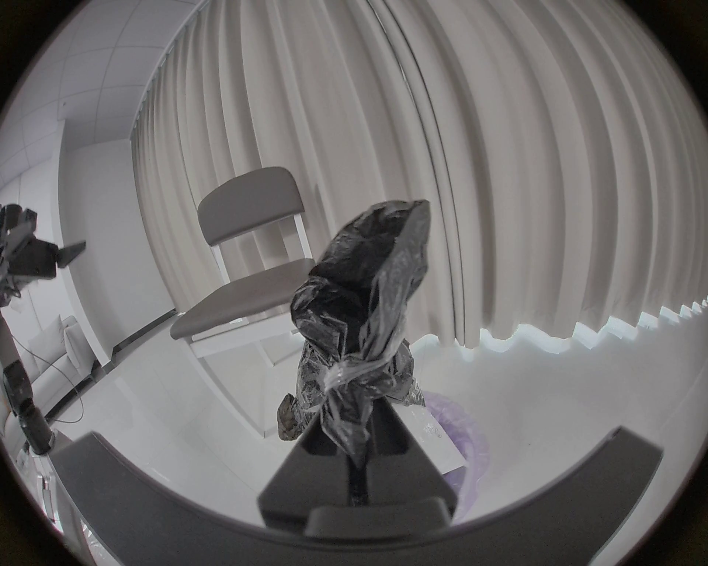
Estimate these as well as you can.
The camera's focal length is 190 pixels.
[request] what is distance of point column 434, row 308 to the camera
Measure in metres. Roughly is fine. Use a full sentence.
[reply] The distance between the lens and point column 434, row 308 is 0.65 metres.
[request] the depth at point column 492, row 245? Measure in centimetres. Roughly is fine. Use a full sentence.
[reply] Point column 492, row 245 appears at a camera distance of 52 centimetres.
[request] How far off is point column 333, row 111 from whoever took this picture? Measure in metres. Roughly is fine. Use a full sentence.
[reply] Point column 333, row 111 lies at roughly 0.52 metres from the camera.
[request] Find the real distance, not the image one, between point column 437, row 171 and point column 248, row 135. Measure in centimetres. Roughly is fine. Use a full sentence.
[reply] The vector from point column 437, row 171 to point column 248, row 135 has a length of 86 centimetres.
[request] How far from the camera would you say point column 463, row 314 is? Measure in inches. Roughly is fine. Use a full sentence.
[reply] From the viewpoint of this photo, point column 463, row 314 is 23 inches away.
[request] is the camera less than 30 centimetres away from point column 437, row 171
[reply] No.
